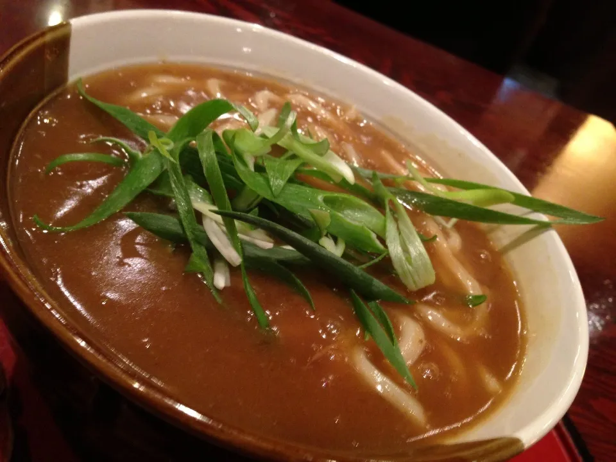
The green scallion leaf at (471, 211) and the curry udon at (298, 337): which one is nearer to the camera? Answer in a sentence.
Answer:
From the camera's viewpoint, the closer of the green scallion leaf at (471, 211) and the curry udon at (298, 337) is the curry udon.
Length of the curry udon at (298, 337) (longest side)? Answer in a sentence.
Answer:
The overall length of the curry udon at (298, 337) works out to 16 centimetres.
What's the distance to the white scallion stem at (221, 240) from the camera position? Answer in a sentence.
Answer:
The depth at the white scallion stem at (221, 240) is 23 centimetres.
